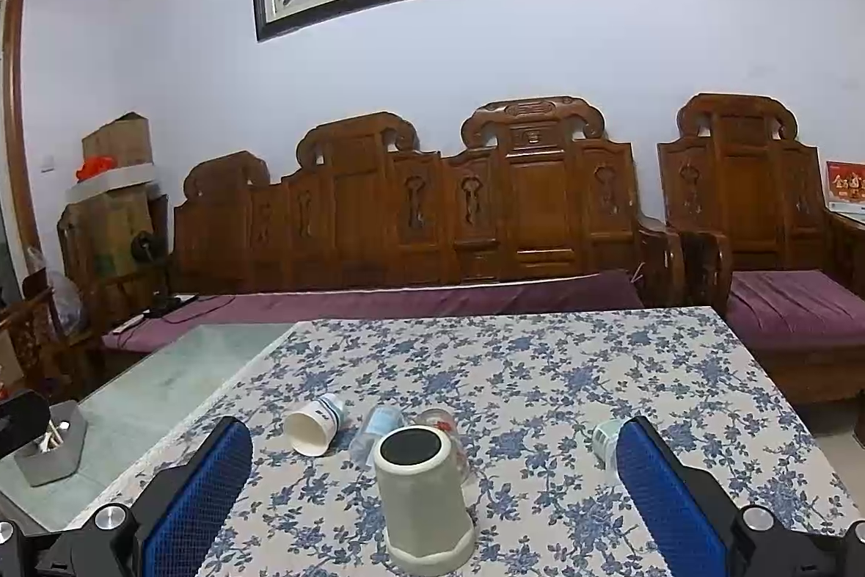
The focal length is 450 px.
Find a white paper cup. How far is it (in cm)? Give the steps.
Location: (312, 426)
Opposite edges: (305, 403), (328, 446)
Span in pixels = √((328 - 305)² + (446 - 403)²) = 49 px
Actual span ≈ 6.6 cm
Depth = focal length · actual span / span in pixels = 450 · 6.6 / 49 = 60.6 cm
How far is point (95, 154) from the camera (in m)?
1.859
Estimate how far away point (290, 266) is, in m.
1.869
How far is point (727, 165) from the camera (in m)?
1.341
